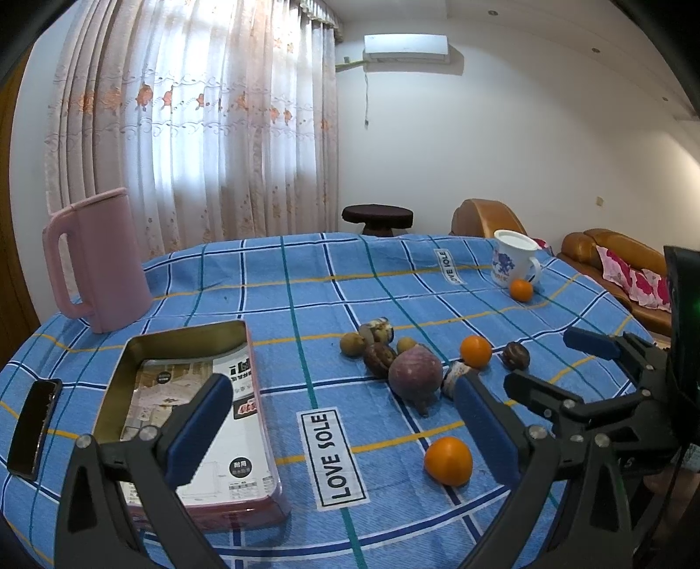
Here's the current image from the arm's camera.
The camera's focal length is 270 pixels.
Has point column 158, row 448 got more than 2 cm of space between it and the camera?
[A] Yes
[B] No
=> A
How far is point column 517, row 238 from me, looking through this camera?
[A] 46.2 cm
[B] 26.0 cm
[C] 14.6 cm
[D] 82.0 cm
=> A
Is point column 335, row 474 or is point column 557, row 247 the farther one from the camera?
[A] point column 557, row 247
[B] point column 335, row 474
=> A
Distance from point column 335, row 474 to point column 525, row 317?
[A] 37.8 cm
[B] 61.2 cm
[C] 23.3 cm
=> A
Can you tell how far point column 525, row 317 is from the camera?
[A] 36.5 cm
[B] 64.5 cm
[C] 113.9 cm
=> A
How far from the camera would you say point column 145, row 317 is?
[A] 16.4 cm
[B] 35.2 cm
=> B
